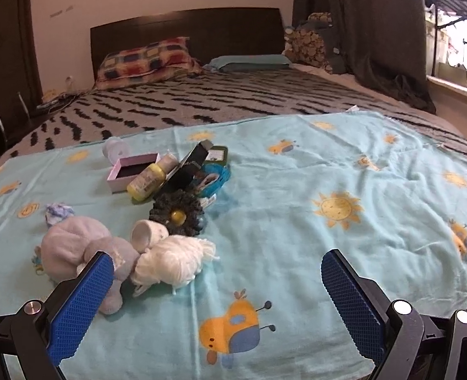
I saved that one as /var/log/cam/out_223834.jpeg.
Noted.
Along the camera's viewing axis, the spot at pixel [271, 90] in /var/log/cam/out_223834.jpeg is 99 centimeters out.
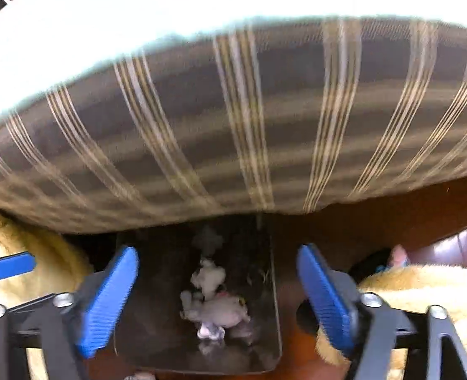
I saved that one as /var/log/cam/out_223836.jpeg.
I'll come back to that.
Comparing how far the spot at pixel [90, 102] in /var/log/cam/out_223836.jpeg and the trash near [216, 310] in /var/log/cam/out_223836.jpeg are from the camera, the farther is the trash near [216, 310] in /var/log/cam/out_223836.jpeg.
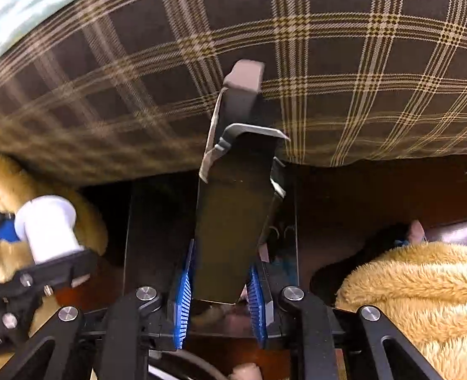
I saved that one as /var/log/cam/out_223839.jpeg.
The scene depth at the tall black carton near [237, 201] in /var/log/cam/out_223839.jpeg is 8 centimeters.
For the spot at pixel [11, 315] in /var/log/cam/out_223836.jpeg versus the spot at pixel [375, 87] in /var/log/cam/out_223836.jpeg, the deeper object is the spot at pixel [375, 87] in /var/log/cam/out_223836.jpeg.
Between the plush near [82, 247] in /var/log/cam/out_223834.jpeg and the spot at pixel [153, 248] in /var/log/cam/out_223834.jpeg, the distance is 6 centimeters.
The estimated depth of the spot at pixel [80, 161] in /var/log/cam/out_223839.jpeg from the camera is 23 centimeters.
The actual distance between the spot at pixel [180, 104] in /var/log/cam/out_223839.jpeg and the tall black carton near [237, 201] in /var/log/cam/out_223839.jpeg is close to 8 centimeters.
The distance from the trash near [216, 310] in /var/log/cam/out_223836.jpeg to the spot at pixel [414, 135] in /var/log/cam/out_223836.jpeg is 39 centimeters.
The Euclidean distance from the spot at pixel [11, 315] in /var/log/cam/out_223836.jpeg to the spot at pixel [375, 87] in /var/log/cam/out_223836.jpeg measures 17 centimeters.
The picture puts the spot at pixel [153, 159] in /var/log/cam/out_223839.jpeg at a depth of 22 centimeters.
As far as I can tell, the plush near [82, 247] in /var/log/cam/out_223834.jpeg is 19 centimeters from the camera.
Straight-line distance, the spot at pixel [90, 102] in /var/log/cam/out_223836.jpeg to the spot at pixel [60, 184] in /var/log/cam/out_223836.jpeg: 8 centimeters.
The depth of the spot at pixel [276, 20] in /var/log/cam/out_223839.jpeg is 9 centimeters.
